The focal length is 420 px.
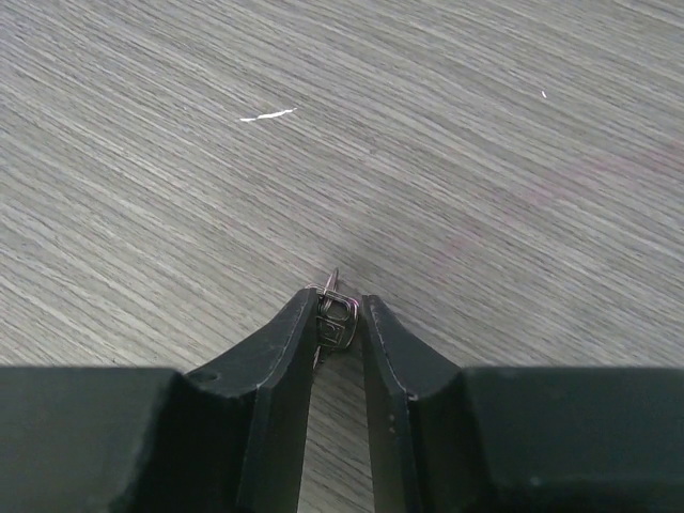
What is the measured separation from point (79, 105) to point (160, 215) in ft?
0.22

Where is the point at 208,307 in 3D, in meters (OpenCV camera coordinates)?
(-0.050, 0.019, 0.156)

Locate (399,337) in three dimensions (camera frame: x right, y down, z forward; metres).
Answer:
(0.014, 0.020, 0.103)

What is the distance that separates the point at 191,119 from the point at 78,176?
0.05m

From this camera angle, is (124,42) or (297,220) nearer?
(297,220)

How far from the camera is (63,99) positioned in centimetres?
18.1

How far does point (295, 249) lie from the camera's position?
0.522 feet

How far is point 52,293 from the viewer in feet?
0.53

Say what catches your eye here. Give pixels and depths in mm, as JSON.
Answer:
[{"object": "tiny plain silver key", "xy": [340, 319], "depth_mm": 152}]

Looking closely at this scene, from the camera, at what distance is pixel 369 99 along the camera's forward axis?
0.17 m

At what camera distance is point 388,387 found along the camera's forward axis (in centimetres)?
7.0

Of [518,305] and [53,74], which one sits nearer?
[518,305]

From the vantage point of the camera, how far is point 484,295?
0.15 meters

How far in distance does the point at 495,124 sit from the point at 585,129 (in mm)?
34

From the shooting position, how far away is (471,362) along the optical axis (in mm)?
146

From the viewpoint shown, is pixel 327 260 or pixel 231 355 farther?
pixel 327 260

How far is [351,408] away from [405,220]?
71 mm

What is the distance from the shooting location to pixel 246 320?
0.507ft
